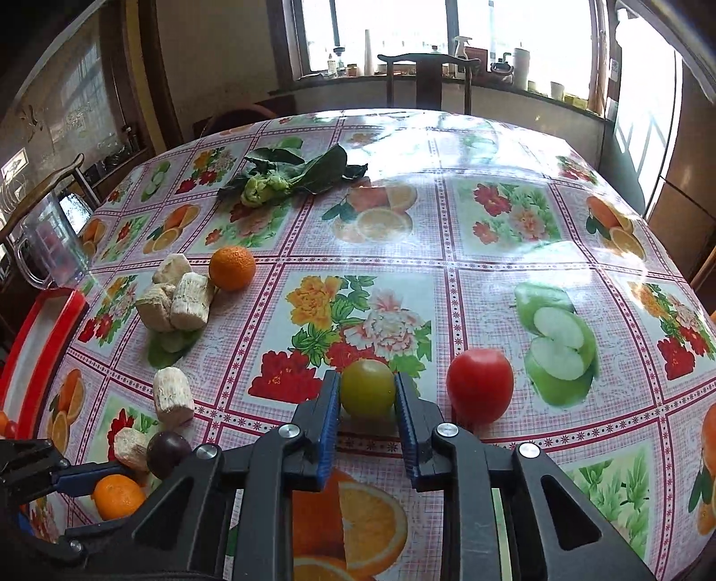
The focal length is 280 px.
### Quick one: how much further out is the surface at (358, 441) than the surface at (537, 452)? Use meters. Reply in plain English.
0.053 meters, approximately.

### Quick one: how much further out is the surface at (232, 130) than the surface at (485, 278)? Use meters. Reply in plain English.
0.180 meters, approximately.

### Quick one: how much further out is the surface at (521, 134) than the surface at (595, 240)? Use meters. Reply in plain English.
0.121 meters, approximately.

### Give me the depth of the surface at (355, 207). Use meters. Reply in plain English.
Maybe 0.233 meters.

